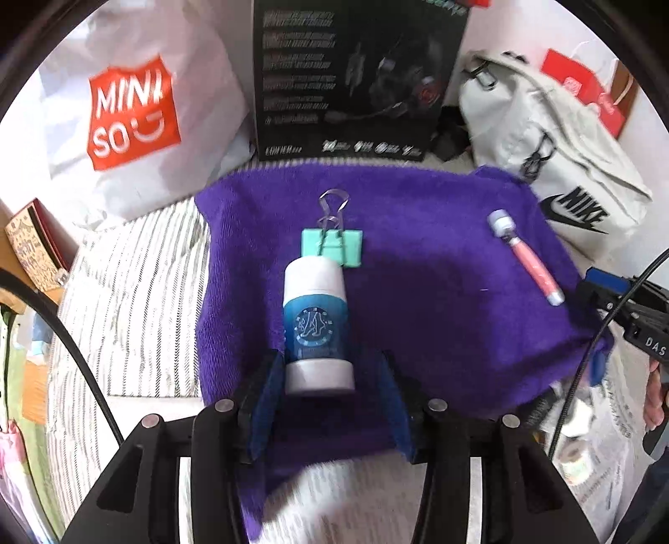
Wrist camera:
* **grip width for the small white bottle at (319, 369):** 33 mm
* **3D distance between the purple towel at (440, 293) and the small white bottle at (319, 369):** 116 mm
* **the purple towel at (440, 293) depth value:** 182 mm
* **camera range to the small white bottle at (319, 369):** 115 mm
